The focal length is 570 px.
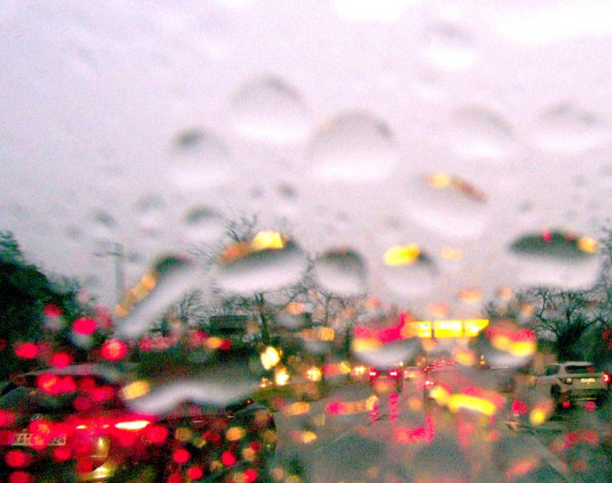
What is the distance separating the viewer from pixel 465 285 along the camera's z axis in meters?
70.2

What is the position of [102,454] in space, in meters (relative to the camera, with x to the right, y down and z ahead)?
(-1.57, 1.67, 4.74)

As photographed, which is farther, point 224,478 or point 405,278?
point 405,278

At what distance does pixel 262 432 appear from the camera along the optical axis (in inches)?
323

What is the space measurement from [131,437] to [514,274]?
2731 inches

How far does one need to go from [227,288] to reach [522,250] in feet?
153

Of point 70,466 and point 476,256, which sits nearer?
point 70,466

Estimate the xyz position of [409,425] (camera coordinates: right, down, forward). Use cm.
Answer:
(1297, 2260, 6870)

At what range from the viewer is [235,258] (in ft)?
122

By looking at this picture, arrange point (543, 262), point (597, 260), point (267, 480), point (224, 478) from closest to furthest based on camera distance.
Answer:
point (224, 478) → point (267, 480) → point (597, 260) → point (543, 262)

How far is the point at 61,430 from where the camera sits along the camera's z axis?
4.78m

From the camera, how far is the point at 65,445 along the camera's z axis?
15.4 feet

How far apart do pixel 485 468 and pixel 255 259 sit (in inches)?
1850

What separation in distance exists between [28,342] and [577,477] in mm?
6265

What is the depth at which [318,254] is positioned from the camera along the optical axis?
35.5 meters

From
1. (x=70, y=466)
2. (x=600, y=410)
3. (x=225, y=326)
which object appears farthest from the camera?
(x=225, y=326)

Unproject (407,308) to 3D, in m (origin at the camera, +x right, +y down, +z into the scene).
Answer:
(13.05, 8.12, 71.68)

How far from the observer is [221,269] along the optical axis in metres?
32.8

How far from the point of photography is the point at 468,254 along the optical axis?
70.3 m

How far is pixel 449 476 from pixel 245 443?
6541cm

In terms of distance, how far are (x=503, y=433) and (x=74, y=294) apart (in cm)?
4882

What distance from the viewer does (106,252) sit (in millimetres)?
24613

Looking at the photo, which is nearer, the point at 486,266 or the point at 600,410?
the point at 600,410
